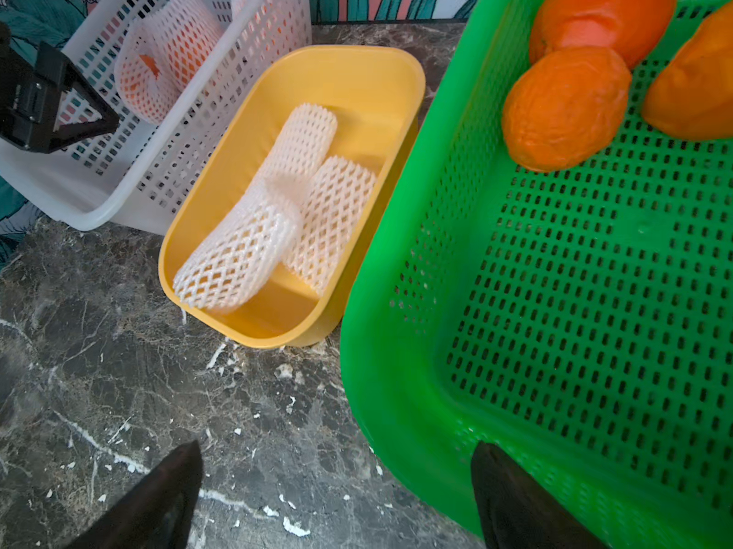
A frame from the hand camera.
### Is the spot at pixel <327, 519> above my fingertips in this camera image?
no

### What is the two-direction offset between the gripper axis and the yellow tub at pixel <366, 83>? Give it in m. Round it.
0.03 metres to the right and 0.11 metres up

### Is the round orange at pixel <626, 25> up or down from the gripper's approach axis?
up

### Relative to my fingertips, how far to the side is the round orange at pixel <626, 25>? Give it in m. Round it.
0.18 metres to the right

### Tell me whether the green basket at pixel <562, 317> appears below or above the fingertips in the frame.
above

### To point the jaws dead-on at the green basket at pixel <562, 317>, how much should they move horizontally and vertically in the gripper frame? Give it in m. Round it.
0.15 metres to the right and 0.02 metres down

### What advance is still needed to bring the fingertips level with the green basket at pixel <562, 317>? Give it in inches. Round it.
4 inches

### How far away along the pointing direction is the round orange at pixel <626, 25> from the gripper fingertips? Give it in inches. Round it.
7 inches

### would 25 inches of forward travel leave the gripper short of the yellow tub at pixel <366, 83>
no

